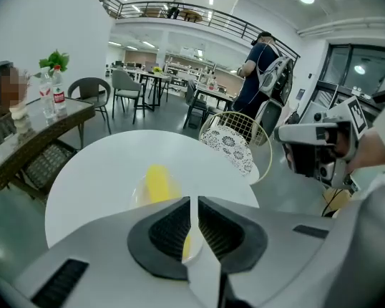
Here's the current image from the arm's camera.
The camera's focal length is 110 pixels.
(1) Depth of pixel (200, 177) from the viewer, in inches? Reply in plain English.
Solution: In this image, the depth of pixel (200, 177) is roughly 11.3 inches.
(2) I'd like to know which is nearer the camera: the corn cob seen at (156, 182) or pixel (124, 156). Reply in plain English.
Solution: Between pixel (124, 156) and the corn cob seen at (156, 182), the nearer to the camera turns out to be the corn cob seen at (156, 182).
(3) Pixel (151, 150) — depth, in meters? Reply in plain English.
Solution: The camera sees pixel (151, 150) at a depth of 0.311 meters.
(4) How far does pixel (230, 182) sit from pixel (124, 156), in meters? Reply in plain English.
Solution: The direct distance between pixel (124, 156) and pixel (230, 182) works out to 0.300 meters.
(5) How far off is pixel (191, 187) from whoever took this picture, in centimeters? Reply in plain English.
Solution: Pixel (191, 187) sits 25.4 centimeters from the camera.
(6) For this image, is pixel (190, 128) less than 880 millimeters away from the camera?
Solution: Nope
